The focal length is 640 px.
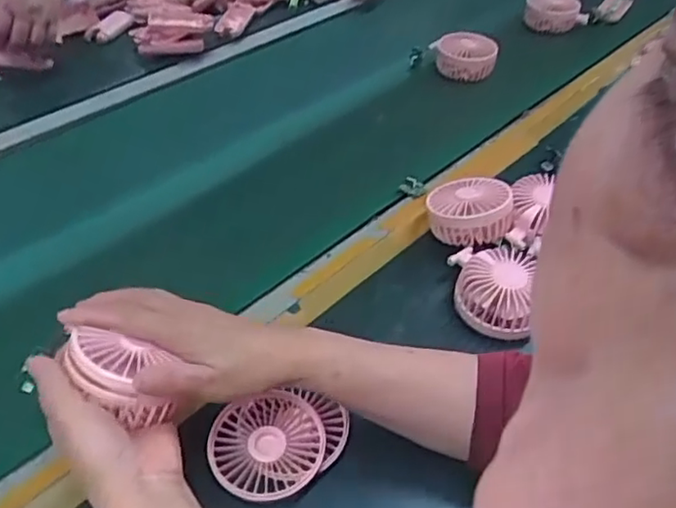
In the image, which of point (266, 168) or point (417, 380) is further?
point (266, 168)

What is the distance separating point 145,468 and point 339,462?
0.542ft

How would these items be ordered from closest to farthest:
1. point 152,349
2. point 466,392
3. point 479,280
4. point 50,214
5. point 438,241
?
point 152,349
point 466,392
point 479,280
point 438,241
point 50,214

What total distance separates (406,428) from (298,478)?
0.295ft

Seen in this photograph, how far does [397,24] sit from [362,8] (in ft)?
0.267

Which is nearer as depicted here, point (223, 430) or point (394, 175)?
point (223, 430)

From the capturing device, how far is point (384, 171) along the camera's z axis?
0.850 m

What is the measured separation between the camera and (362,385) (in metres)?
0.473

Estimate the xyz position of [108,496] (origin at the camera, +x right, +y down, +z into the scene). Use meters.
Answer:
(-0.133, 0.140, 0.373)

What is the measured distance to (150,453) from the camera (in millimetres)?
401

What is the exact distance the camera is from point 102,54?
96.9cm

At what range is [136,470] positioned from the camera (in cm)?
38.6

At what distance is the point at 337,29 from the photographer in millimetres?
1082

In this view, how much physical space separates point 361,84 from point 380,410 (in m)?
0.580

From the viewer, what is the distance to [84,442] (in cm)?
38.4

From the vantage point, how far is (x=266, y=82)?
1065 mm

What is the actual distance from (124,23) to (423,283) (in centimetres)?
69.7

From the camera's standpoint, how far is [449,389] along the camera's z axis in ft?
1.590

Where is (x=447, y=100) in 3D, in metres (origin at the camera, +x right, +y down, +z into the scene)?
(0.152, -0.214, 0.896)

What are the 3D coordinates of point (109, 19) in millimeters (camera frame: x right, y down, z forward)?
(-362, -371, 1019)

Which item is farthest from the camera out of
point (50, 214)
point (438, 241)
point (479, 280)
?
point (50, 214)

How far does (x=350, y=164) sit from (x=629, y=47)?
54.4 centimetres

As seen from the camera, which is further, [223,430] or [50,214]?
[50,214]
